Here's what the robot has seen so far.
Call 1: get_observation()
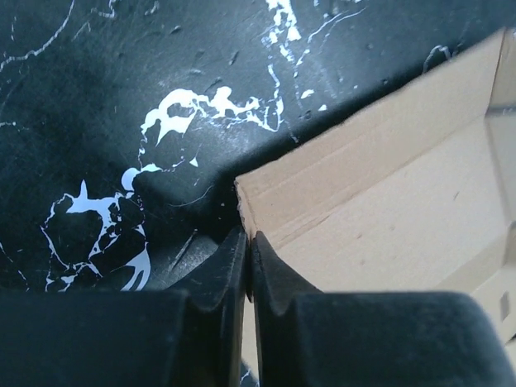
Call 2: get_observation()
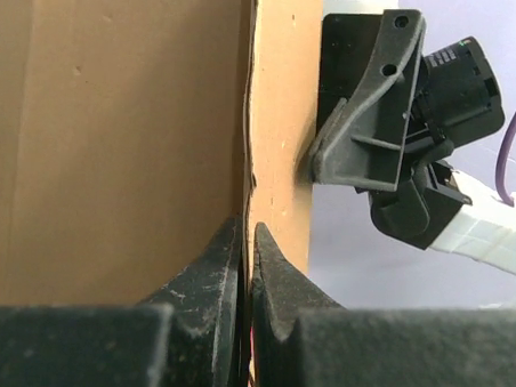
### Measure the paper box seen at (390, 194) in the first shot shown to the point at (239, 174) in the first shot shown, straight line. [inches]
3.9

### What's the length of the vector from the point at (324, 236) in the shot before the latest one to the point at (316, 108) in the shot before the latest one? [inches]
2.8

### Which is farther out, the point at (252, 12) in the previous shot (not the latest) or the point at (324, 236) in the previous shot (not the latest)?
point at (324, 236) in the previous shot (not the latest)

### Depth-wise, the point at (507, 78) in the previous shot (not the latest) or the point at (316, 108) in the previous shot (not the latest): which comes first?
point at (316, 108) in the previous shot (not the latest)

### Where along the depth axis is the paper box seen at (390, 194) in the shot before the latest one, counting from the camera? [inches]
7.8

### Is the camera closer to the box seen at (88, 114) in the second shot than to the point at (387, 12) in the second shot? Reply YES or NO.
YES

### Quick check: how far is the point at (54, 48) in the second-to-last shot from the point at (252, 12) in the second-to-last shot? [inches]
3.2

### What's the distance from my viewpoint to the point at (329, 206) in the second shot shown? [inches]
30.7

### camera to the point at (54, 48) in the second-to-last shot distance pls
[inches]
4.6

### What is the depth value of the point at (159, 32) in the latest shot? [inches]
6.3

